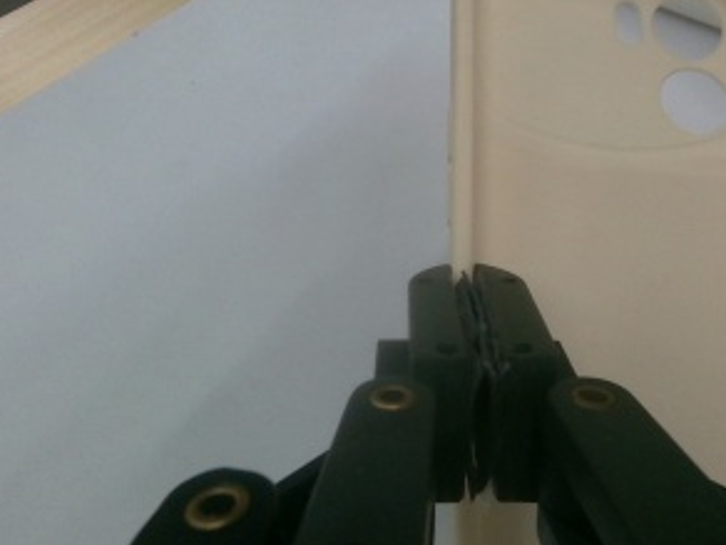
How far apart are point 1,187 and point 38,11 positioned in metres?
0.149

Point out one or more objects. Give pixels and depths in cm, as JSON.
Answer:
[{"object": "phone case", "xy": [630, 230], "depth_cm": 11.2}]

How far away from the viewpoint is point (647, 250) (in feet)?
0.361

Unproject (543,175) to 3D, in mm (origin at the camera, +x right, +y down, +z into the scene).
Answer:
(41, -22, 118)

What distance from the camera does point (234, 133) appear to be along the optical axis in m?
0.222

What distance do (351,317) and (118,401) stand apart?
0.074m

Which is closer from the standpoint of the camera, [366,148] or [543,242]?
[543,242]

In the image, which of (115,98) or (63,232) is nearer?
(63,232)

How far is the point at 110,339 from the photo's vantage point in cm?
17.8

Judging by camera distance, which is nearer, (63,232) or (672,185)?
(672,185)

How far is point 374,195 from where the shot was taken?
0.201 meters

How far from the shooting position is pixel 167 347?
0.175 meters

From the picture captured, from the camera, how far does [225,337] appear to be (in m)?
0.175

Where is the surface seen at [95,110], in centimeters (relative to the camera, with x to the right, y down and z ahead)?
(-11.0, -6.7, 23.4)

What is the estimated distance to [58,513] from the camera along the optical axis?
15.1 centimetres

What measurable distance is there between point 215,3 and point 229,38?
0.096 feet

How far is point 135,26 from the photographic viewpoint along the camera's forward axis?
0.967 feet

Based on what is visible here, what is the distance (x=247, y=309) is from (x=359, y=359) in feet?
0.135
